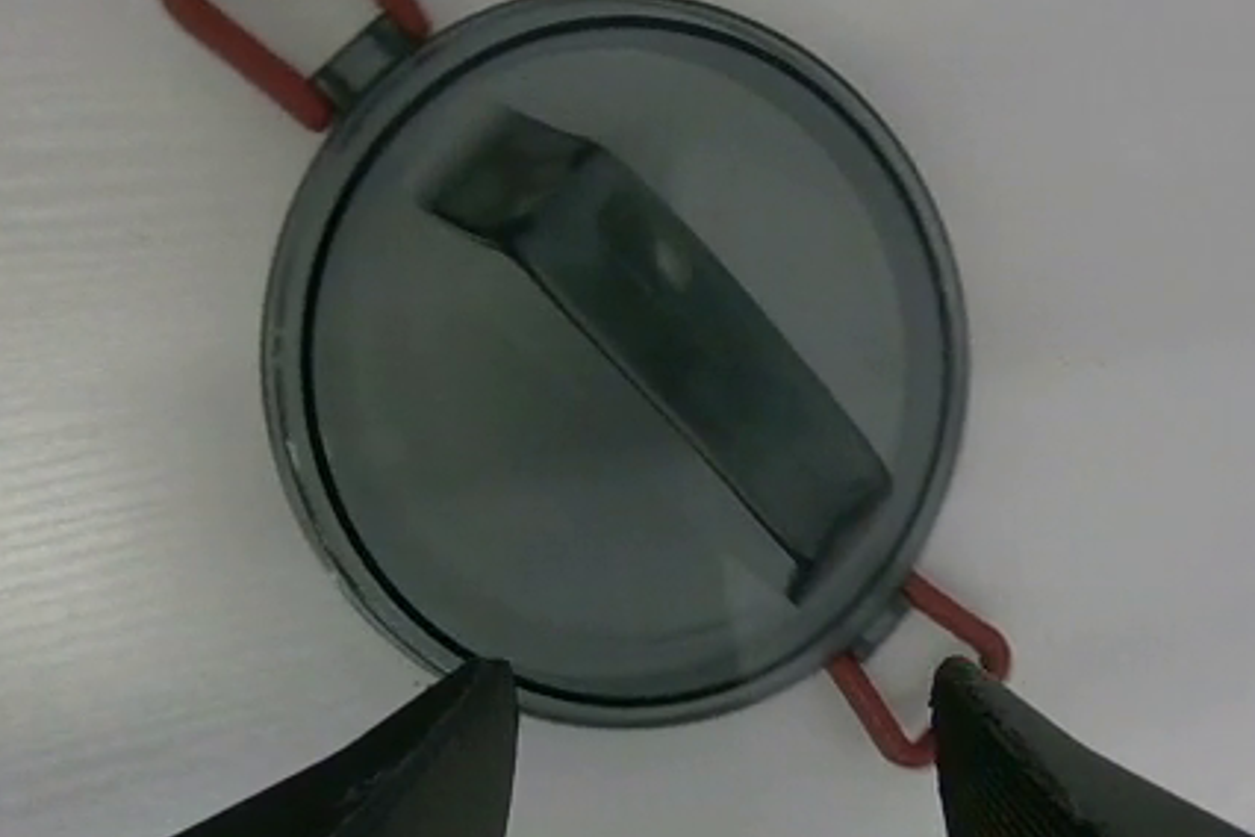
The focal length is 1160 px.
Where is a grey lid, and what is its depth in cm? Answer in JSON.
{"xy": [617, 346], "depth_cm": 18.8}
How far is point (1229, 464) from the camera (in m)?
0.30
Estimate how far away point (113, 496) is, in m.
0.20
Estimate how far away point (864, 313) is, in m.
0.24
